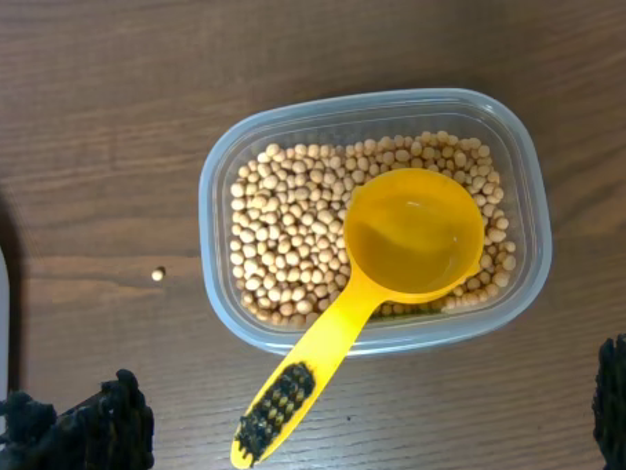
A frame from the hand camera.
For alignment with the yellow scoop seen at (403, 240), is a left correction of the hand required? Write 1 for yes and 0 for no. 0
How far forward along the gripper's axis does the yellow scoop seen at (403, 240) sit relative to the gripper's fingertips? 12.7 centimeters
